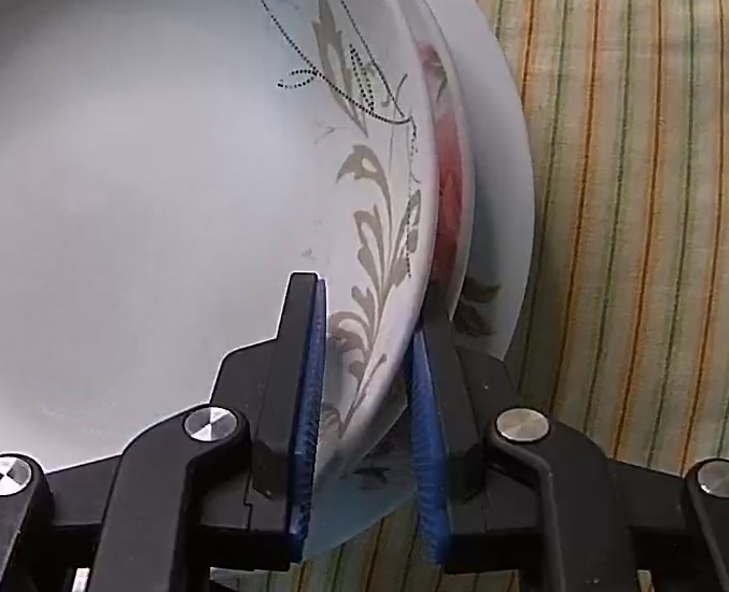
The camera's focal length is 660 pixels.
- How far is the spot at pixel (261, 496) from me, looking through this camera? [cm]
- Its depth is about 8 cm.
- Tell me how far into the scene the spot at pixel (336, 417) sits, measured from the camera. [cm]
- The spot at pixel (336, 417) sits about 12 cm away.
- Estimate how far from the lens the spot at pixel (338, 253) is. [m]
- Maybe 0.14 m.
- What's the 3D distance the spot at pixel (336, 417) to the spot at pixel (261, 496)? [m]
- My estimate is 0.04 m.
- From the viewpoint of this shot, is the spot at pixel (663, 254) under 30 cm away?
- yes
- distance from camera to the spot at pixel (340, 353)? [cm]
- Somewhere near 13 cm.
